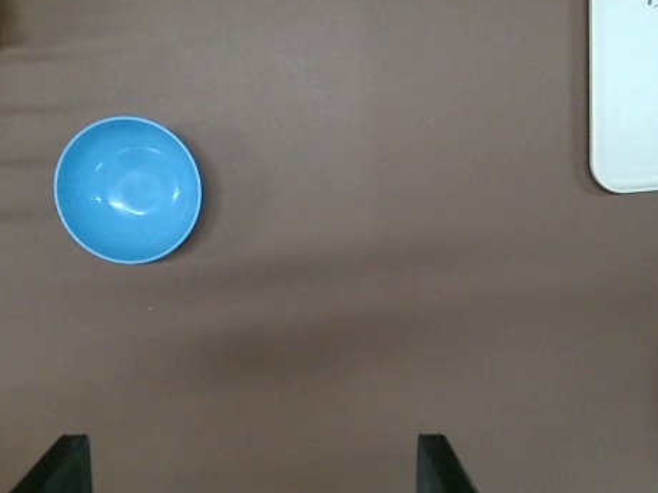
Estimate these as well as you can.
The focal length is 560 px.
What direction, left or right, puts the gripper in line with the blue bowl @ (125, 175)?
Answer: The lateral correction needed for the blue bowl @ (125, 175) is to the left.
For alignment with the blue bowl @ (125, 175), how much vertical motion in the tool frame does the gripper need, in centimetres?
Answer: For the arm to point straight at the blue bowl @ (125, 175), its up/down shift in the gripper's own frame is 9.0 cm up.
